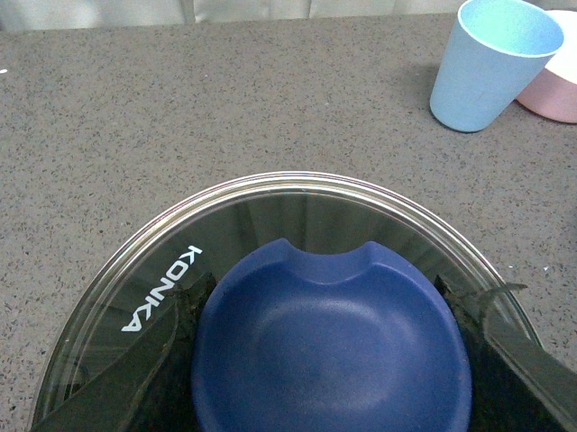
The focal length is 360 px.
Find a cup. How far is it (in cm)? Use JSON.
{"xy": [491, 63], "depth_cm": 25.0}
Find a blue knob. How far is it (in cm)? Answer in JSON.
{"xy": [329, 352], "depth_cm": 8.4}
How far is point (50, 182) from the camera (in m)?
0.265
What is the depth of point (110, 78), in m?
0.329
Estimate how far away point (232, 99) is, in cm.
32.2
